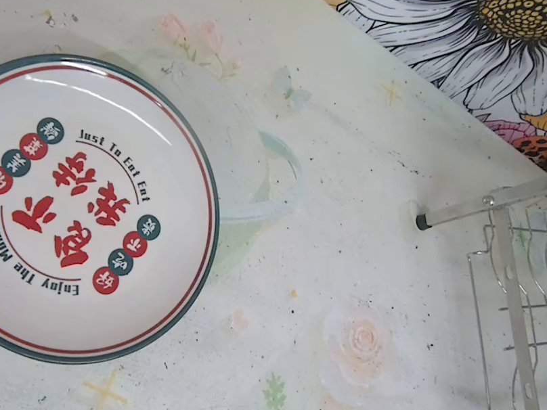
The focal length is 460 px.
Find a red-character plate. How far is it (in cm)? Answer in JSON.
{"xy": [63, 183], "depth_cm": 32.6}
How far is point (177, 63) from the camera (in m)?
0.402
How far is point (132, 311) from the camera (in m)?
0.321
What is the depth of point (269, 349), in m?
0.383
